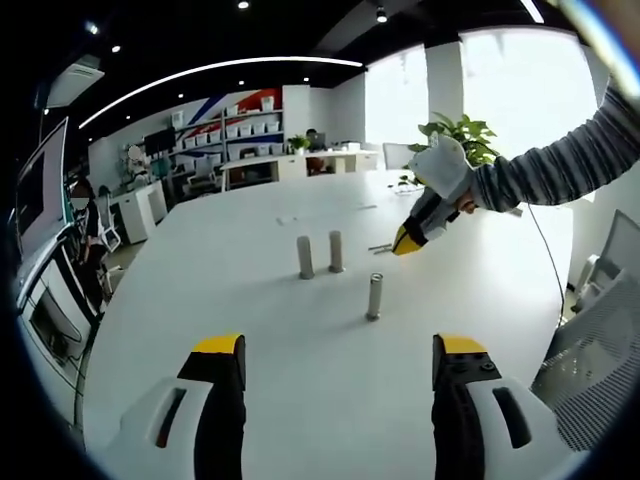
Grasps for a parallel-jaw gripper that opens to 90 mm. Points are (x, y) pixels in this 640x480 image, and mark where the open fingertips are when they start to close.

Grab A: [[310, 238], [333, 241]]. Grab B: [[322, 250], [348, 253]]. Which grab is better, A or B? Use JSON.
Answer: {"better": "B", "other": "misses"}

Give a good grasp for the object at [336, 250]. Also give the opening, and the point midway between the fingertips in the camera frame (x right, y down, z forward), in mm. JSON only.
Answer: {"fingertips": [[323, 251], [348, 250]], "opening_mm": 39, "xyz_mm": [4, 11, 333]}

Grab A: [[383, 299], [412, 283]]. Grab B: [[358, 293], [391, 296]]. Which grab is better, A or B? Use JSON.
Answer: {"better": "B", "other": "finger_hits_object"}

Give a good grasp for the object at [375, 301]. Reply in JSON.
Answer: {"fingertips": [[361, 292], [389, 301]]}

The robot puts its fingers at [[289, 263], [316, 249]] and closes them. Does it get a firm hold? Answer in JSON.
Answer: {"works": true}

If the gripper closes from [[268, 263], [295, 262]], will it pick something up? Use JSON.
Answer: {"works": false, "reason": "finger_hits_object"}

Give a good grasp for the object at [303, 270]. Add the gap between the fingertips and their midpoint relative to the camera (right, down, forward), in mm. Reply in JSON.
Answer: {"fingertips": [[291, 258], [317, 255]], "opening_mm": 39, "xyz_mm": [-43, 20, 318]}

